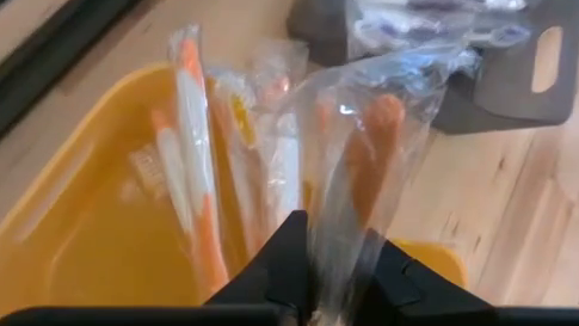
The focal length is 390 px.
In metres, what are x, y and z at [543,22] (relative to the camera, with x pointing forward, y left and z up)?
(0.286, -0.190, 0.105)

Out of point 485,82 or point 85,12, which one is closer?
point 85,12

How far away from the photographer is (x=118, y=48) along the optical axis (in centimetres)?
22.2

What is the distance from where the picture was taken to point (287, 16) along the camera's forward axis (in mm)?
268

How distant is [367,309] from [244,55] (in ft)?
0.69

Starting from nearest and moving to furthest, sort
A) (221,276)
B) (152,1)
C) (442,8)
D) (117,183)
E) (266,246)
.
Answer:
(266,246), (221,276), (117,183), (152,1), (442,8)

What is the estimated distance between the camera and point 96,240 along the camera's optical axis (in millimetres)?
200

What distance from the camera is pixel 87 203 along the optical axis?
0.20 m

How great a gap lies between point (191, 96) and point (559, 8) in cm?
28.4

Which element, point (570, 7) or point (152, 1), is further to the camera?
point (570, 7)

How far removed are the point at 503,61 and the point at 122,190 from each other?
0.28 m

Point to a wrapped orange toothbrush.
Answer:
(374, 147)

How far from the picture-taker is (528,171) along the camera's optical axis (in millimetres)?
353

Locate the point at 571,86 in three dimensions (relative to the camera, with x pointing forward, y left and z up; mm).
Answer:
(263, -194, 53)

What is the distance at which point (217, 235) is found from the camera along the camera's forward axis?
16.1 cm

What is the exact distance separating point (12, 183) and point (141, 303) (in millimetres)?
89

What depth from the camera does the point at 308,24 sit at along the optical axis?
0.832ft

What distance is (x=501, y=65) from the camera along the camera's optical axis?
28.9cm
